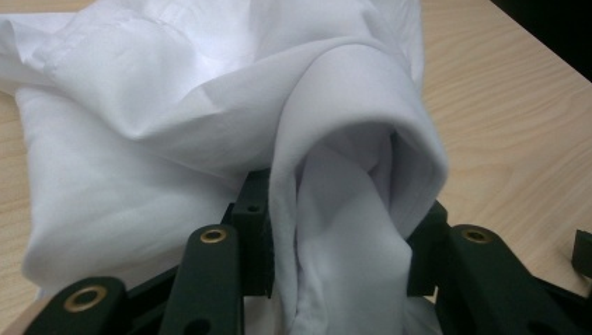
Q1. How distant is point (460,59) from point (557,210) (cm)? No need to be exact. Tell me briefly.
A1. Straight-line distance, point (557,210) to point (460,59): 15 cm.

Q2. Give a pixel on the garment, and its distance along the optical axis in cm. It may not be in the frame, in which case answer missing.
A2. (350,230), 7 cm

